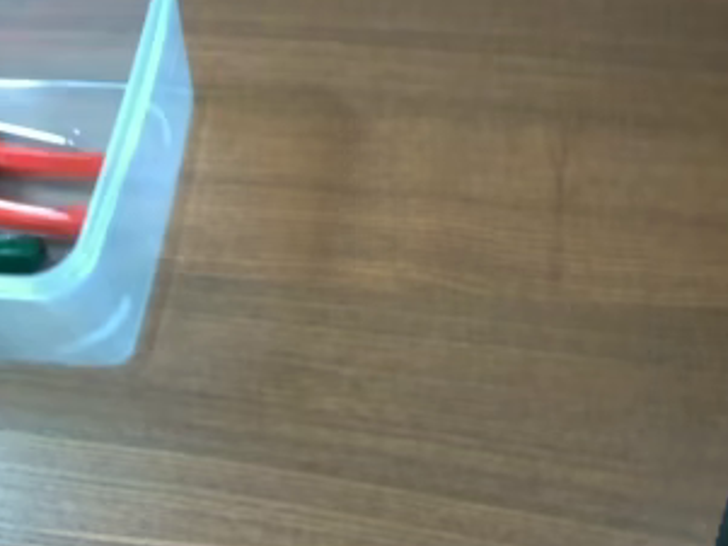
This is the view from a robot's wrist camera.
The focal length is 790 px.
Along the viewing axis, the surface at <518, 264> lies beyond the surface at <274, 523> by 5 cm.
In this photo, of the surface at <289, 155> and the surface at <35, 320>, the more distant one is the surface at <289, 155>.
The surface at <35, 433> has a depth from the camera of 33 cm.
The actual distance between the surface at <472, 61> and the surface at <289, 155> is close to 12 cm.
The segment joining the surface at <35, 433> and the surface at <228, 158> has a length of 16 cm.
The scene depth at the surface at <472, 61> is 43 cm.
